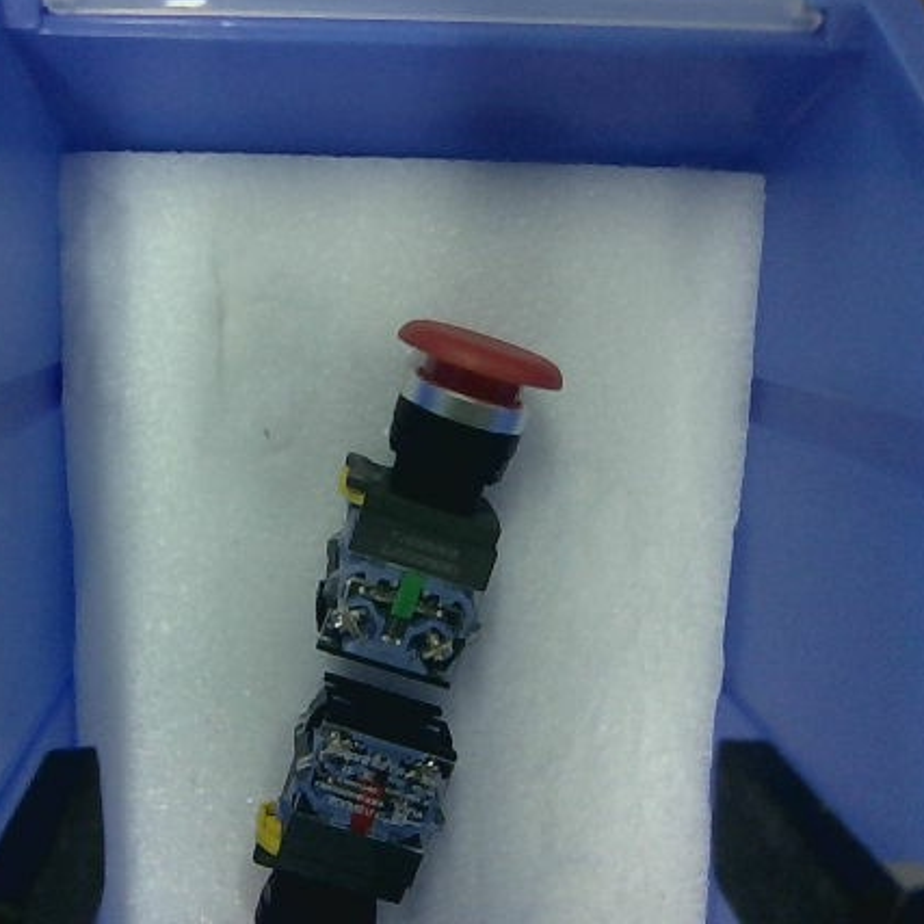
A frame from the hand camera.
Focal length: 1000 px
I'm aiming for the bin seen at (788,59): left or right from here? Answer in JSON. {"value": "right"}
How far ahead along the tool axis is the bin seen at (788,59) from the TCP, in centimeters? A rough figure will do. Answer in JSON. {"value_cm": 6}
